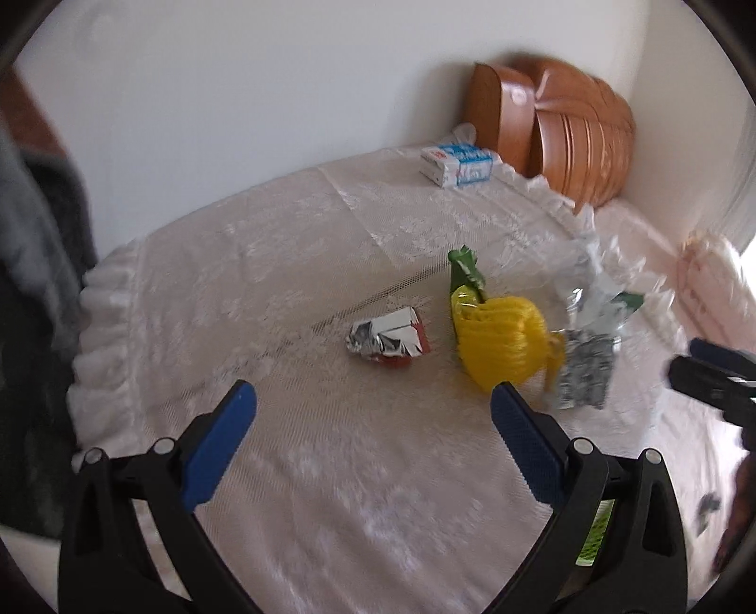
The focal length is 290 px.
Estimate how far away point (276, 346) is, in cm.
23.8
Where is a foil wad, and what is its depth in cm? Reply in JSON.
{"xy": [392, 337], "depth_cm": 21.6}
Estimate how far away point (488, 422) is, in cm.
20.5
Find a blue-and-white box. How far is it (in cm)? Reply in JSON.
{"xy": [447, 165], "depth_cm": 37.1}
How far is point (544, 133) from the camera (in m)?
0.484
